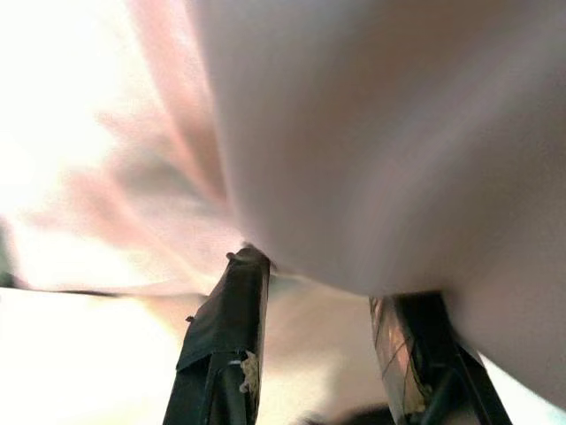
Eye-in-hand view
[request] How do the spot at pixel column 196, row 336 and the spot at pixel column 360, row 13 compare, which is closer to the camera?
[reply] the spot at pixel column 196, row 336
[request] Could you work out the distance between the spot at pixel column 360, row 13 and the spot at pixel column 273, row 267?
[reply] 3 inches
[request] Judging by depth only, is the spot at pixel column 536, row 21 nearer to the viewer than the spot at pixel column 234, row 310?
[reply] no
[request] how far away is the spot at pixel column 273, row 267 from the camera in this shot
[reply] 3 inches
